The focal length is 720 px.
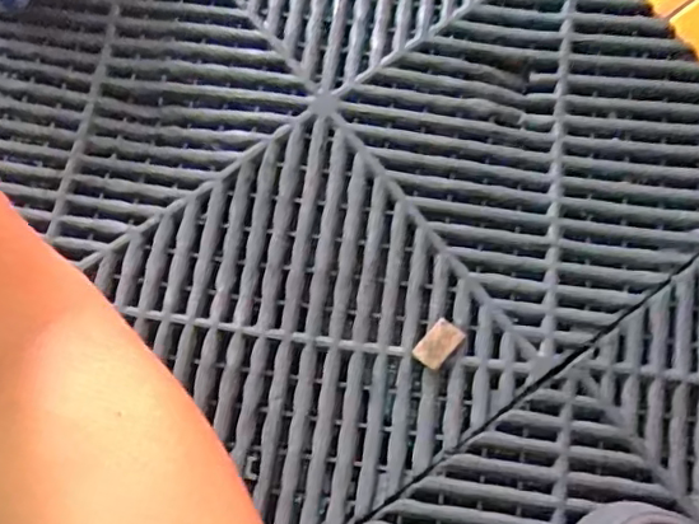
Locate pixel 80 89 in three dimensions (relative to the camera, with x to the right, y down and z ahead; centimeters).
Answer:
(-16.5, -10.6, 43.2)

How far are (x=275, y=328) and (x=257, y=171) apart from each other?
9.5 cm

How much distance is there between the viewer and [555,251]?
0.41 meters

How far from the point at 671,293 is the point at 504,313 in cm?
9.3

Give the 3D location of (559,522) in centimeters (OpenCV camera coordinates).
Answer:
(10.9, 13.5, 37.8)

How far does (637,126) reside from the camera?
43.1 centimetres

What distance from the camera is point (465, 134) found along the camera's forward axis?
0.43 m

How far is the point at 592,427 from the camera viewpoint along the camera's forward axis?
38.7 centimetres

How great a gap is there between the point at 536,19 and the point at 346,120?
0.439 feet

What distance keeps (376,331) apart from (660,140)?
20.1cm

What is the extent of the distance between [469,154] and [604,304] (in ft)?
0.37

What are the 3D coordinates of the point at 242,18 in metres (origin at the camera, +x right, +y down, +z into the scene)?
(-0.066, -0.151, 0.441)

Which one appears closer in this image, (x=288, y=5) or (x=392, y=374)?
(x=392, y=374)

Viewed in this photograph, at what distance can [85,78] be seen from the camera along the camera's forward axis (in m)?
0.43

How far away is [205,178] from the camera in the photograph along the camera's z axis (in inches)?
16.63

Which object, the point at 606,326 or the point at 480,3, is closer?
the point at 606,326

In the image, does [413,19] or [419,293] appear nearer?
[419,293]

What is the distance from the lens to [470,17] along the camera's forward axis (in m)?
0.45

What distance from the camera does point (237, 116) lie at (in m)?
0.43

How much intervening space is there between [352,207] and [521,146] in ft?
0.35

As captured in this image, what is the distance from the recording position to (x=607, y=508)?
37.5 cm
